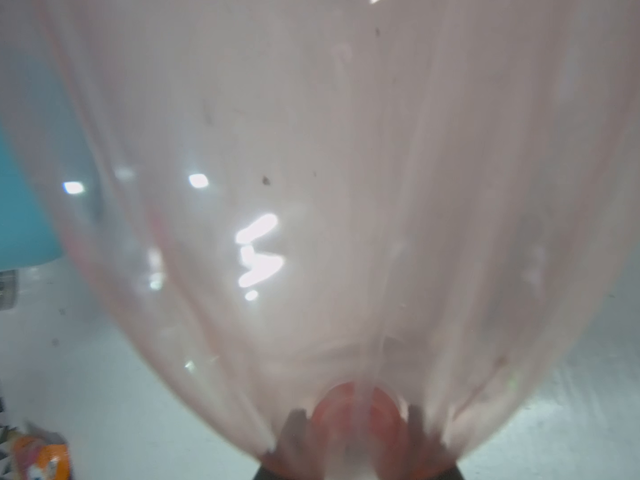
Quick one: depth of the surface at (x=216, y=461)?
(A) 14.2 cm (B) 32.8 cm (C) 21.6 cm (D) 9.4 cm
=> C
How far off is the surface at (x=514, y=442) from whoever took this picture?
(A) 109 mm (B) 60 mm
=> A
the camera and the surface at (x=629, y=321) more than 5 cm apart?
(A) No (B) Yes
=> B
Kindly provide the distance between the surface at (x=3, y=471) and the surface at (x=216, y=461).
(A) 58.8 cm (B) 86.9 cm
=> A
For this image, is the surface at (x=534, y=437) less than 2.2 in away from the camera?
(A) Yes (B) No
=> B
